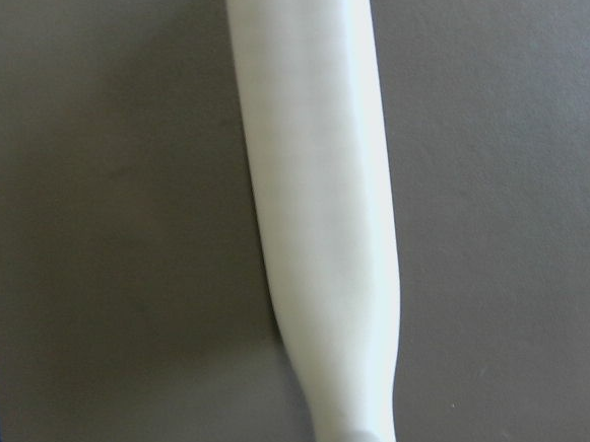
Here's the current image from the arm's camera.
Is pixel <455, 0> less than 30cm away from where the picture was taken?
Yes
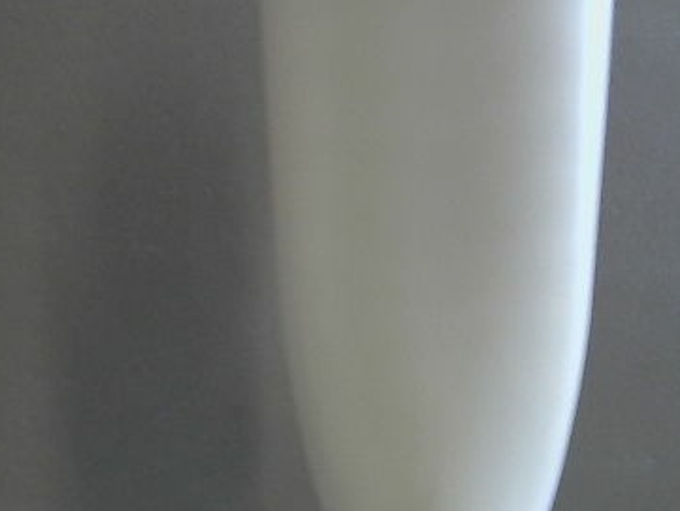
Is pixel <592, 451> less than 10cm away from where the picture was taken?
No
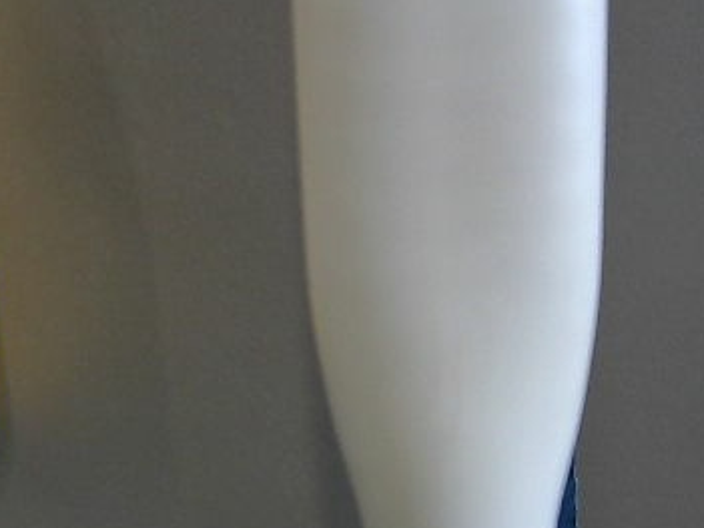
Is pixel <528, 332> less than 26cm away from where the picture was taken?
Yes
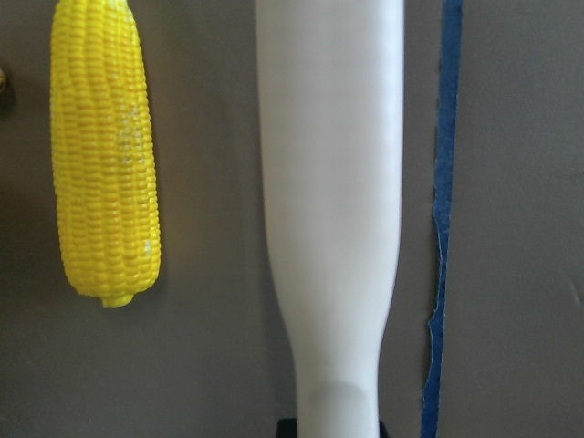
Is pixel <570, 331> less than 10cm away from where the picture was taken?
No
